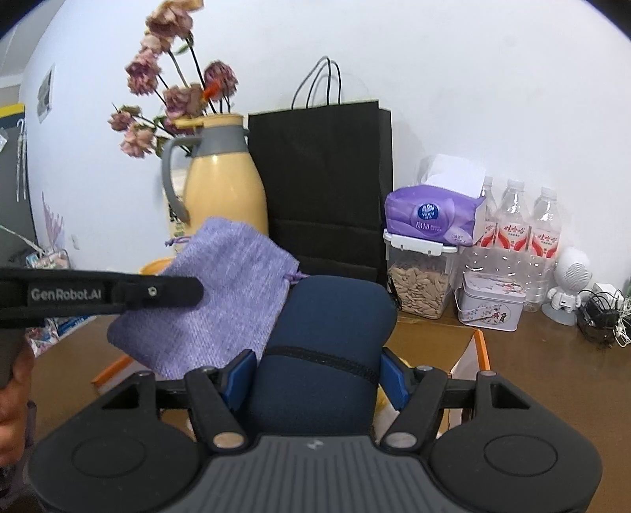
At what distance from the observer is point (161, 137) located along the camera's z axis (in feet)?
1.58

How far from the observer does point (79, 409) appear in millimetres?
249

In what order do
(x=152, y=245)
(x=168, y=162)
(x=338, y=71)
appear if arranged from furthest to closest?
(x=152, y=245) > (x=338, y=71) > (x=168, y=162)

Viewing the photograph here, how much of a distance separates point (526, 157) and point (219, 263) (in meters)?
0.52

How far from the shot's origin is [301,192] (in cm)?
48.2

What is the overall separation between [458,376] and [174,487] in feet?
1.03

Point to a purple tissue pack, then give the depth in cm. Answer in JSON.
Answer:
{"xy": [432, 215], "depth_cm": 37.3}

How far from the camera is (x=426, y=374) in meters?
0.09

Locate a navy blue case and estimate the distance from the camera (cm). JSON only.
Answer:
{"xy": [327, 347], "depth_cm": 12.9}

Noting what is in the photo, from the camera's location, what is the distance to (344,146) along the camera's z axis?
1.359ft

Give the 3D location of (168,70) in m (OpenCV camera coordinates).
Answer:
(-0.419, -0.606, 0.587)

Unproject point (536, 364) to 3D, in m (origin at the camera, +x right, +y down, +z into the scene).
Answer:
(0.307, 0.111, 0.313)

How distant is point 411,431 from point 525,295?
1.408 ft

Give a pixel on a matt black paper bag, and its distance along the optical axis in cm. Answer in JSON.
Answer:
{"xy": [322, 186], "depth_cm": 46.0}

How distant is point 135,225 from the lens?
34.90 inches

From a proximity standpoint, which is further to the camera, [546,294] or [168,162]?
[546,294]

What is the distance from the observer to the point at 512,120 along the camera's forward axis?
36.9 centimetres

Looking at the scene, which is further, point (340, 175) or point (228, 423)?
point (340, 175)

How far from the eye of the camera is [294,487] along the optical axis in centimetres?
4.3

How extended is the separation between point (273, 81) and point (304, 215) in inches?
12.76
